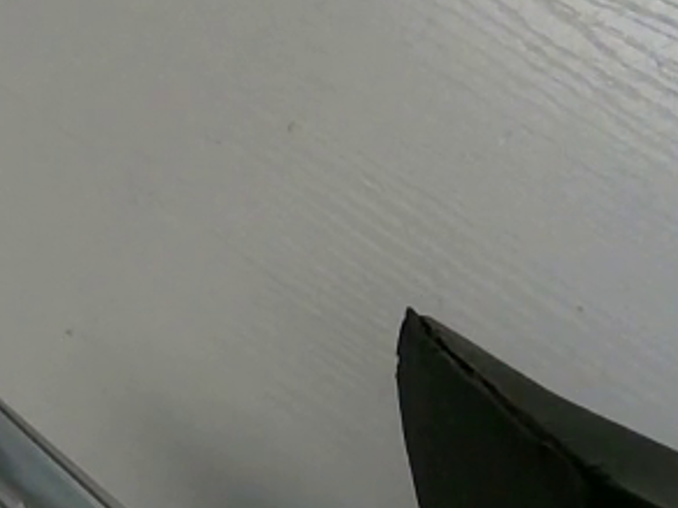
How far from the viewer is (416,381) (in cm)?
14.2

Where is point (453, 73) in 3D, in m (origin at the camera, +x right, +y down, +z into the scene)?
(0.031, -0.051, 0.262)

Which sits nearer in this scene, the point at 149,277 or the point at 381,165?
the point at 381,165

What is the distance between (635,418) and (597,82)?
8.8cm

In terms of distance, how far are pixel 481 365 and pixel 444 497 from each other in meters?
0.020

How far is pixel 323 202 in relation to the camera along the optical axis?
0.272 metres

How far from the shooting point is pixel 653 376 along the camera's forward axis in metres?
0.249

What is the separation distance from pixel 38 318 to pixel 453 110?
0.153 metres

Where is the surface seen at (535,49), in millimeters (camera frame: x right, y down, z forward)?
(52, -55, 256)

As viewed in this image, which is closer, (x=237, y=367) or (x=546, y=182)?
(x=546, y=182)

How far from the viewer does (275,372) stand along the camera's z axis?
277 mm

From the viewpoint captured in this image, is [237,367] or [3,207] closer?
[237,367]

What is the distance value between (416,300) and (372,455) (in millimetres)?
47

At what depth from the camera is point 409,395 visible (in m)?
0.148

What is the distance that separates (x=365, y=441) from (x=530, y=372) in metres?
0.051

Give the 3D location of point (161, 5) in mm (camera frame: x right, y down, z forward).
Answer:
(-57, -80, 286)

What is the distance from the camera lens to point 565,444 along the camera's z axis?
97 mm

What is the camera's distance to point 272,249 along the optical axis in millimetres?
277

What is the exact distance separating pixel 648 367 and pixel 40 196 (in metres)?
0.193

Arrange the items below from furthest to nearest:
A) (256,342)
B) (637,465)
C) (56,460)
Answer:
(56,460) > (256,342) > (637,465)

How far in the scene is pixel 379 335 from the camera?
0.881 feet

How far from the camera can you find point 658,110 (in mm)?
248

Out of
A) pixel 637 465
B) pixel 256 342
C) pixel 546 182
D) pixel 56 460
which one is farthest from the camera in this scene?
pixel 56 460
